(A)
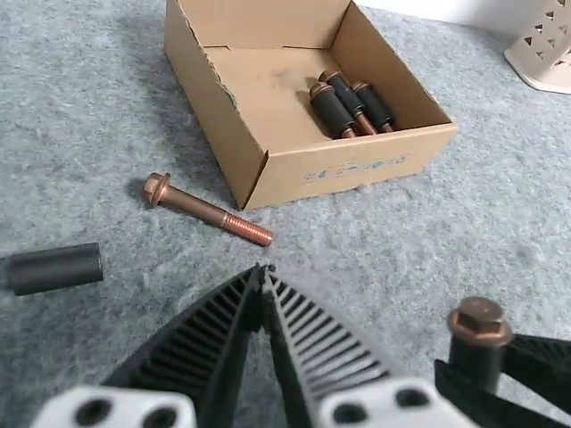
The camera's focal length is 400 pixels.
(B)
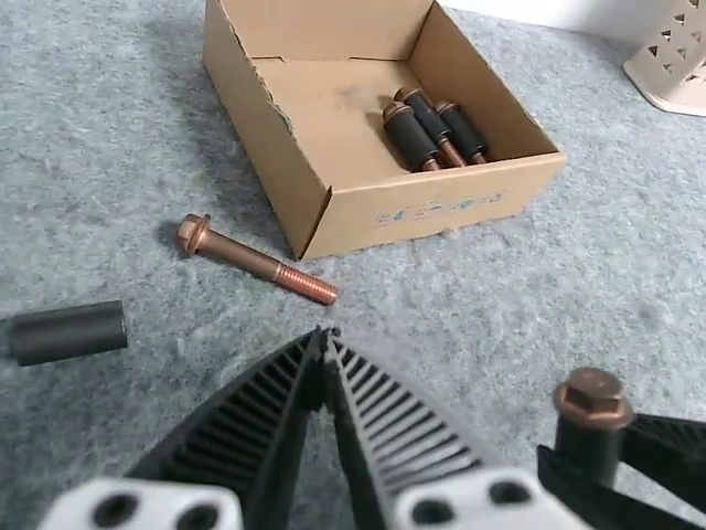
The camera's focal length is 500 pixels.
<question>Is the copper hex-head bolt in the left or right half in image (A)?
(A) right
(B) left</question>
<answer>A</answer>
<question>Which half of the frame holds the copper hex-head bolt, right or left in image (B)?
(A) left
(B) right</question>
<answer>B</answer>
